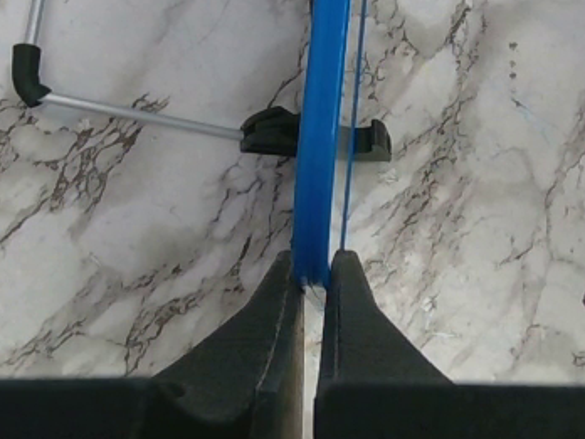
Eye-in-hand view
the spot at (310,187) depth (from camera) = 103 millimetres.
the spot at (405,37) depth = 353 millimetres.
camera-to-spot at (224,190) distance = 309 millimetres.
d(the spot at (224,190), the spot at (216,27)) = 81 millimetres.
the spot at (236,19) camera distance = 324 millimetres.
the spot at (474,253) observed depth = 347 millimetres.
